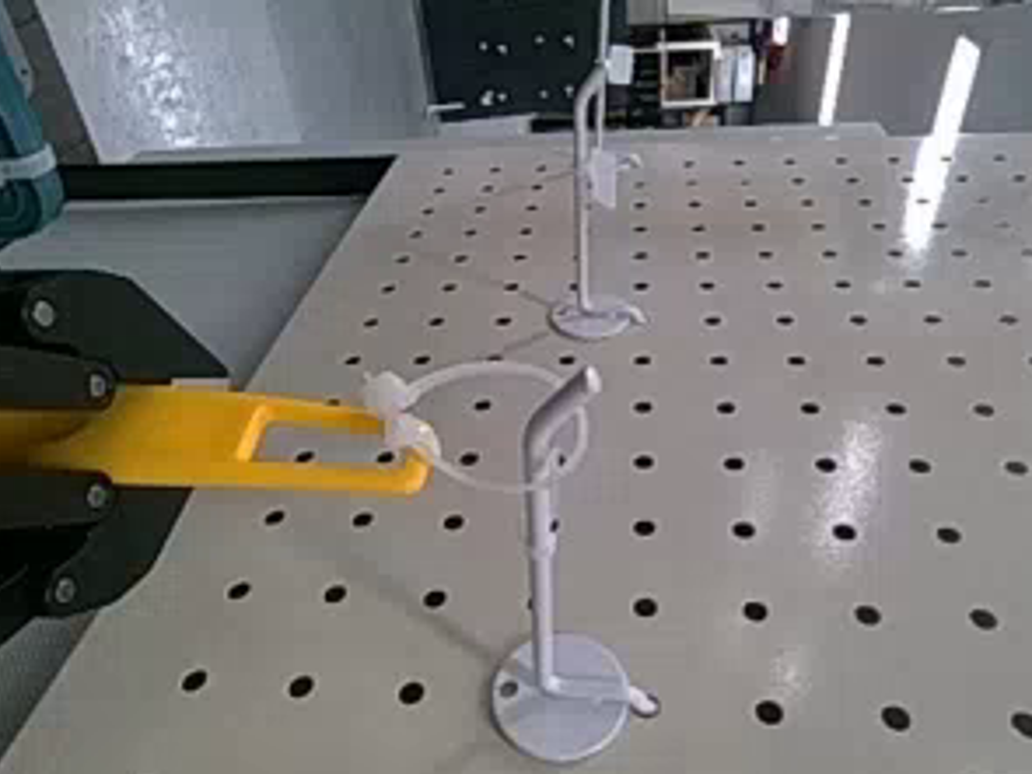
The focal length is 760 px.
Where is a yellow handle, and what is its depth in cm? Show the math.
Location: (173, 439)
Opposite edges: (163, 486), (166, 388)
Apparent span = √((166 - 163)² + (486 - 388)²) = 98 px
Physical span ≈ 1.6 cm
Distance = focal length · physical span / apparent span = 760 · 1.6 / 98 = 12.4 cm
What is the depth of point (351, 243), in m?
0.392
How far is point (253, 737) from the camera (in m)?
0.182
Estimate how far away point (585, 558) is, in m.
0.219
